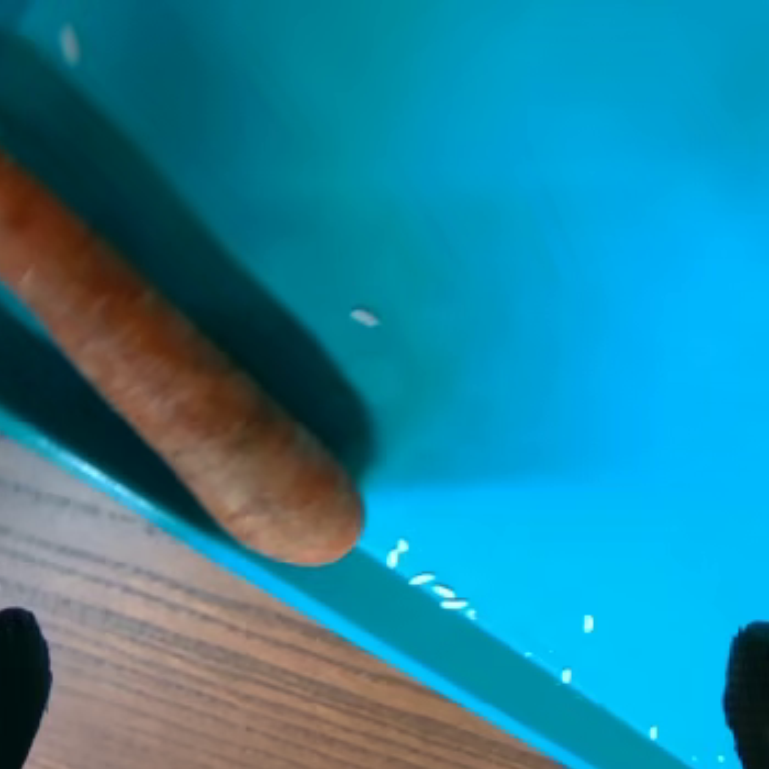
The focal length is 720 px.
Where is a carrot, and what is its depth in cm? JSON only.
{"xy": [266, 482], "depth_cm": 14.1}
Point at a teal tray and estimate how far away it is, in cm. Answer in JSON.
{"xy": [638, 253], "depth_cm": 15.6}
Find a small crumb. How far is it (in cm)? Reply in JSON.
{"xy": [67, 31], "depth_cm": 12.3}
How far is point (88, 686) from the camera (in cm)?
20.2
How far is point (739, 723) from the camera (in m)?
0.093
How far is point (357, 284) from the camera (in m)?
0.152
